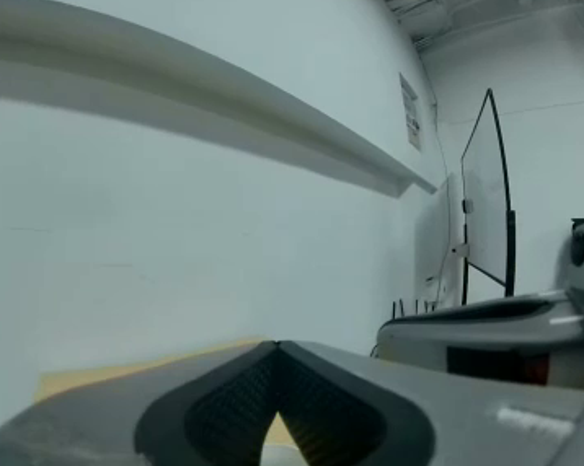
Question: Find the depth of the point at column 296, row 88. Report lengths in m. Tell me briefly.
Answer: 0.668 m.

Question: Which is at less depth: the point at column 320, row 246 or the point at column 408, row 245? Tell me briefly.
Answer: Should be the point at column 320, row 246.

Question: The point at column 387, row 292 vs the point at column 132, row 10: is the first one nearer the camera?
Answer: nope

Question: Looking at this photo, what's the depth of the point at column 382, row 217? Report lengths in m. Tell me briefly.
Answer: 1.439 m, roughly.

Question: For this image, determine the depth of the point at column 340, row 127. Report lengths in m. Answer in a sentence.
Answer: Its depth is about 0.881 m.

